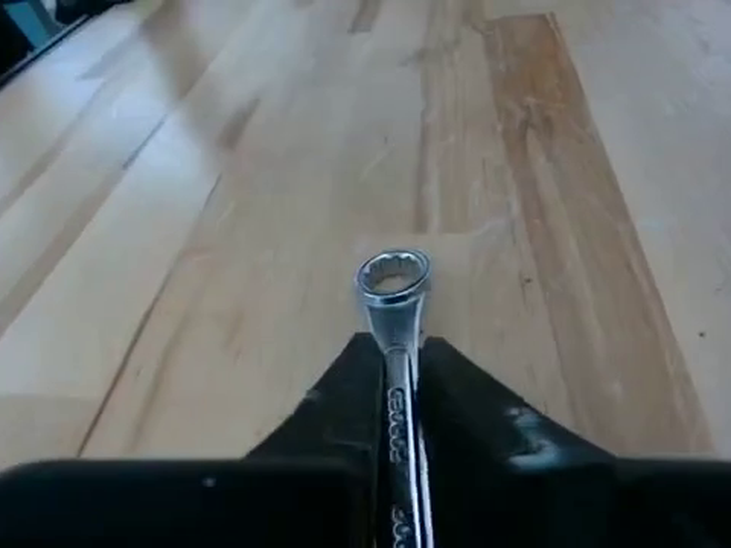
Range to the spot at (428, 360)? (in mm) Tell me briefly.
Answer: About 92mm.
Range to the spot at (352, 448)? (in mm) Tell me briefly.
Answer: About 60mm.
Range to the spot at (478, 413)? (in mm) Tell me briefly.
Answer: About 70mm.
